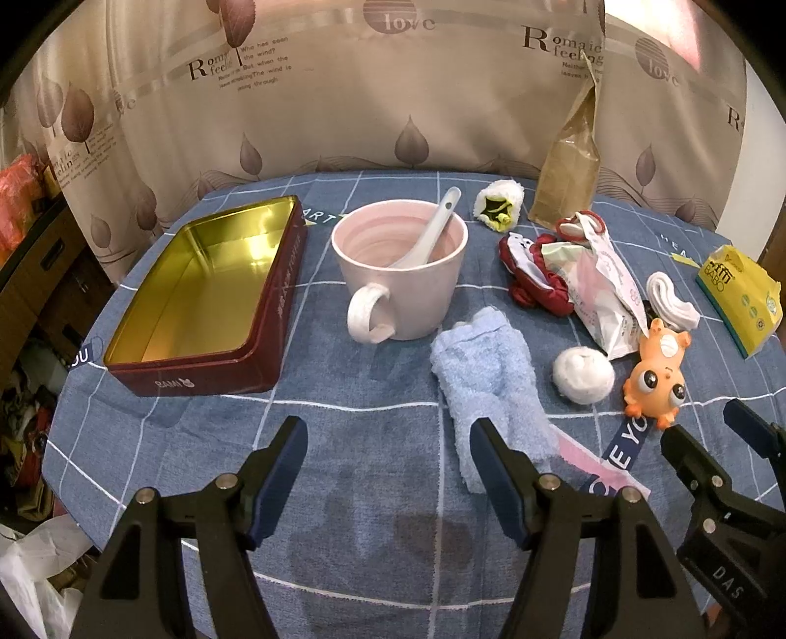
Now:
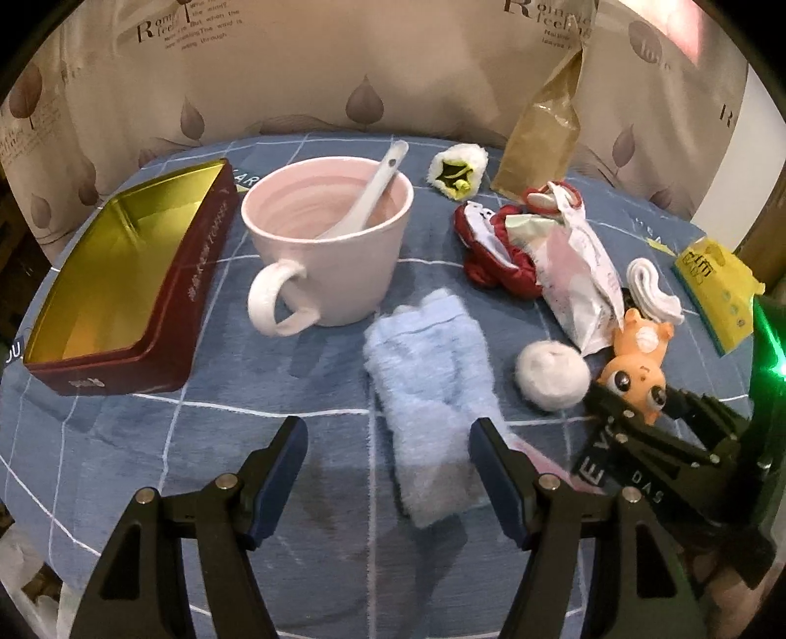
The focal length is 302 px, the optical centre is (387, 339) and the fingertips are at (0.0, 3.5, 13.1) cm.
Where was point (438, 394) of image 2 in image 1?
[488, 387]
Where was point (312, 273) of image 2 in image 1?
[393, 295]
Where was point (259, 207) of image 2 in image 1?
[344, 240]
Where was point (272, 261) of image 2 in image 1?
[362, 285]
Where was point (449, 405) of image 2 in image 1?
[497, 396]
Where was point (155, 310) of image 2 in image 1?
[255, 322]
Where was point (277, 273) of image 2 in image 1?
[369, 294]
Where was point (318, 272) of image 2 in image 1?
[397, 295]
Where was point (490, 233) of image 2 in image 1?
[529, 260]
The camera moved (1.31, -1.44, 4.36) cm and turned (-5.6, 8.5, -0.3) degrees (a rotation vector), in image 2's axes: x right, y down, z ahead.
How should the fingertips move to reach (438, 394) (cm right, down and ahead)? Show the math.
Match in image 1: (488, 387)
Lens distortion: small
Corrected for the turn = (488, 387) rotated by (5.6, -8.5, 0.3) degrees = (439, 356)
Disparity in y = 356 - 394 = -38 px
Pixels from centre = 356 - 339 = 17 px
Depth = (focal length · move down - pixels from centre · move ahead) / disparity = (302 · (-1.44) - 17 · 4.36) / (-38) = (-434.88 - 74.12) / (-38) = -509 / (-38) = 13.4 cm
Right of the camera = (x - centre x) · depth / focal length = (438 - 387) · 13.4 / 302 = 2.3 cm
Down from the camera = (y - centre y) · depth / focal length = (394 - 339) · 13.4 / 302 = 2.4 cm
Offset = (right, down, depth) - fingertips = (2.3, 2.4, 13.4) - (0.0, 3.5, 13.1) = (2.3, -1.1, 0.3) cm
Is that point where the fingertips would close? maybe
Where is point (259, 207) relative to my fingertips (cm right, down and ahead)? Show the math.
Match in image 1: (344, 240)
Lens distortion: too large to triangulate
Depth ≈ 15.7 cm
Right of the camera ≈ -7.7 cm
Down from the camera ≈ -7.9 cm
Offset = (right, down, depth) - fingertips = (-7.7, -7.9, 15.7) - (0.0, 3.5, 13.1) = (-7.7, -11.4, 2.6) cm
Is that point where the fingertips would close? no
